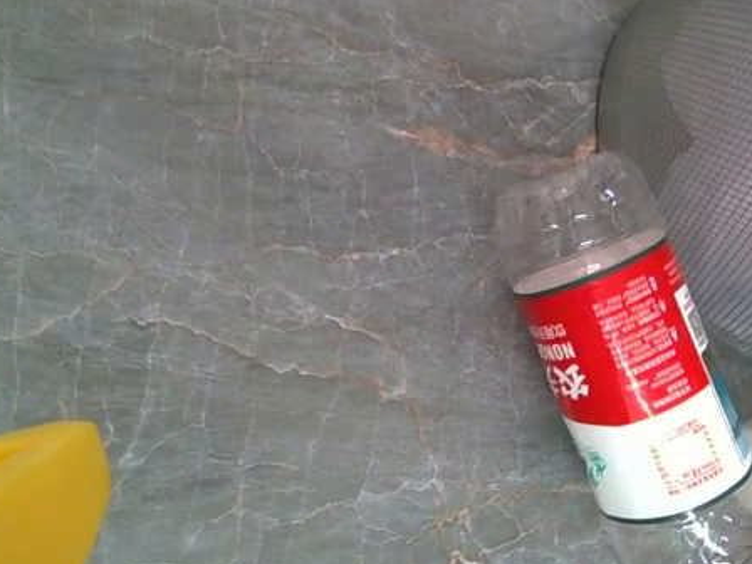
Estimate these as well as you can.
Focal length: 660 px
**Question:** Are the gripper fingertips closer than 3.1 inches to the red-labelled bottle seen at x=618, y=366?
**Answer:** No

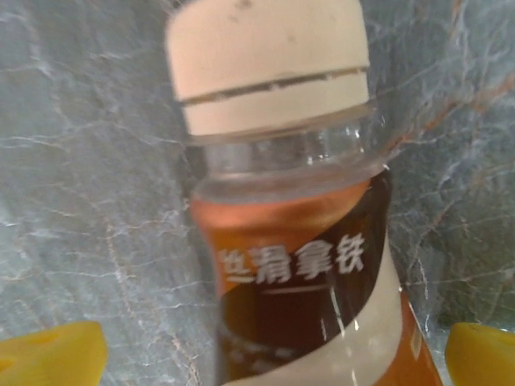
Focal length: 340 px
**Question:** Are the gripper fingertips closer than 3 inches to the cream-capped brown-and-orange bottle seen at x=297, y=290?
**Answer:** Yes

